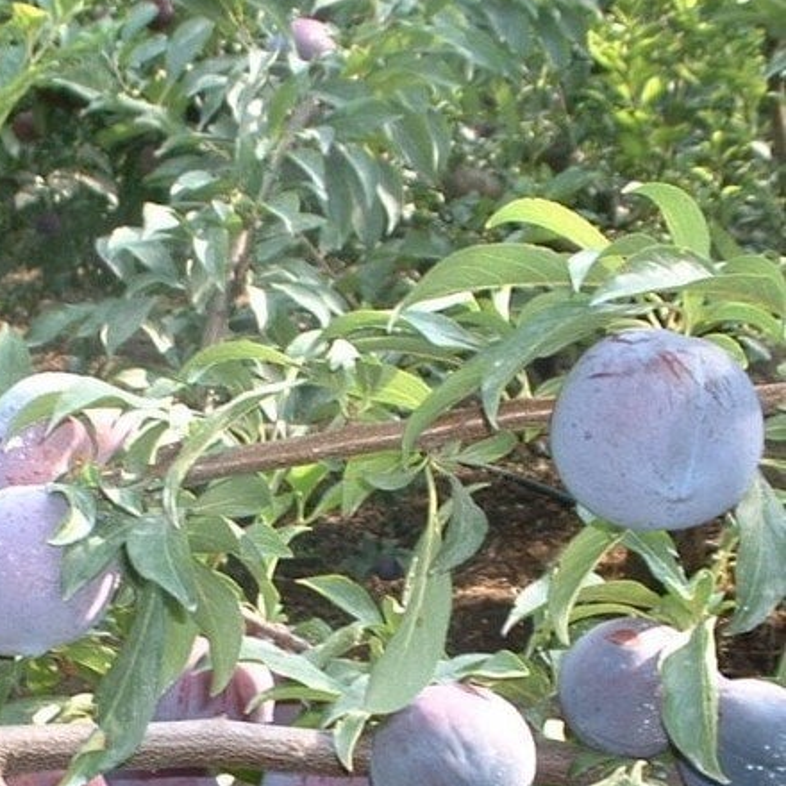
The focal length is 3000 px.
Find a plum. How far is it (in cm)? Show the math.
Location: (656, 431)
Edges: (552, 418), (763, 443)
Span in pixels = √((763 − 552)² + (443 − 418)²) = 212 px
True span ≈ 5.8 cm
Depth = focal length × true span / span in pixels = 3000 × 5.8 / 212 = 82.1 cm
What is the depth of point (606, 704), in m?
1.009
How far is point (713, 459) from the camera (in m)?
0.825
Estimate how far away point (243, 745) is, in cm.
98.0
